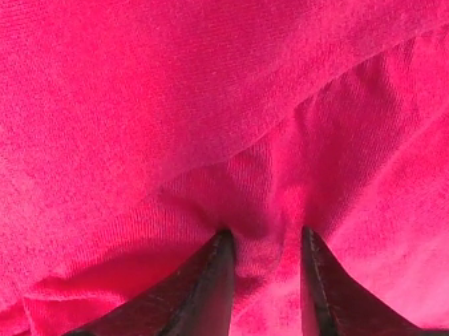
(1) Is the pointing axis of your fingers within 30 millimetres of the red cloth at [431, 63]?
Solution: nope
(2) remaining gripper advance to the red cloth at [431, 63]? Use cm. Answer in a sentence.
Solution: Projected onto the approach axis, the distance from the fingertips to the red cloth at [431, 63] comes to 2.0 centimetres.
